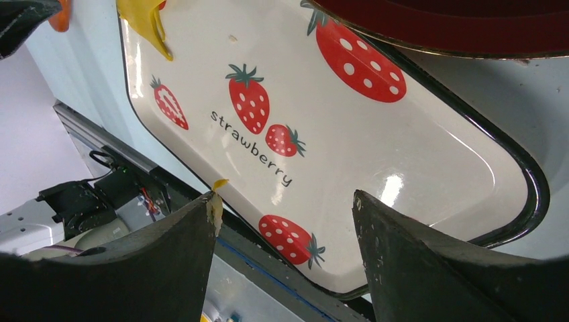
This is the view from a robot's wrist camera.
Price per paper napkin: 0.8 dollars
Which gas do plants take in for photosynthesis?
Carbon dioxide
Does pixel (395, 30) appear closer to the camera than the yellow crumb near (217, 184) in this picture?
yes
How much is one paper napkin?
0.8 dollars
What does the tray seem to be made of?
Glossy plastic or enameled metal
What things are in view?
Strawberry-print tray, dark red dish, yellow item, black gripper fingers, cables
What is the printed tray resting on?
A pale, light-colored tabletop
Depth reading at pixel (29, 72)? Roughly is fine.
0.60 metres
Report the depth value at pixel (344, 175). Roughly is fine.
0.23 metres
